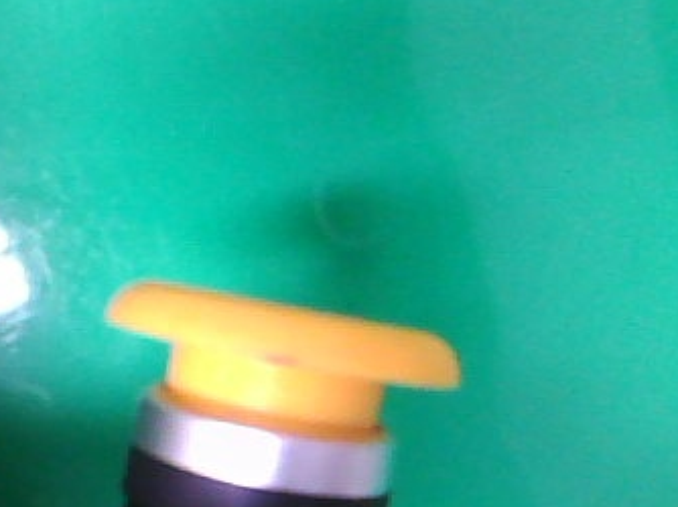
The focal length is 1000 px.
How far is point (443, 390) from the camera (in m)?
0.17
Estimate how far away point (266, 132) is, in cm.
16.3
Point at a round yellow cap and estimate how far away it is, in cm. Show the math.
Position in the image: (262, 361)
Endpoints: (268, 426), (291, 306)
Size in the image = √((291 − 268)² + (426 − 306)²) = 122 px
Physical size ≈ 1.3 cm
Distance = focal length × physical size / size in the image = 1000 × 1.3 / 122 = 10.7 cm
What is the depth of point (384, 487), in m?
0.11
